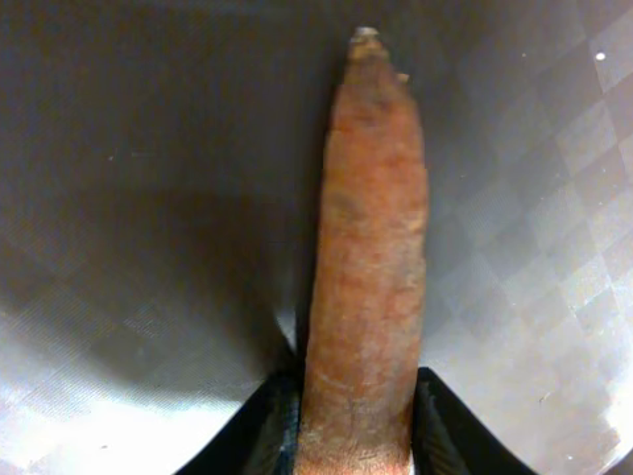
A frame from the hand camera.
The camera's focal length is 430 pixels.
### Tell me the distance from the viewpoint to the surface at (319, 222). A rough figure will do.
8 centimetres

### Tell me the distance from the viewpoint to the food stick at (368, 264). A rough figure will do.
7 centimetres

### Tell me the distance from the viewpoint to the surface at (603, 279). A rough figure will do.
10 centimetres

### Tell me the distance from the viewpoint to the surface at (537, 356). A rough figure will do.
11 centimetres

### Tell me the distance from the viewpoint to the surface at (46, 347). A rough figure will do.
8 centimetres

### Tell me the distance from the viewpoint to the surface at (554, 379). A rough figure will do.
12 centimetres

